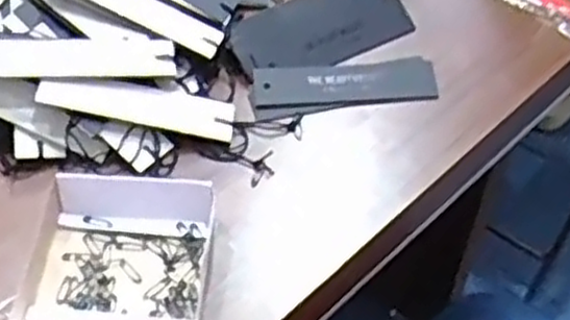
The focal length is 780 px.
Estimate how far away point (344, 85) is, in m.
0.539
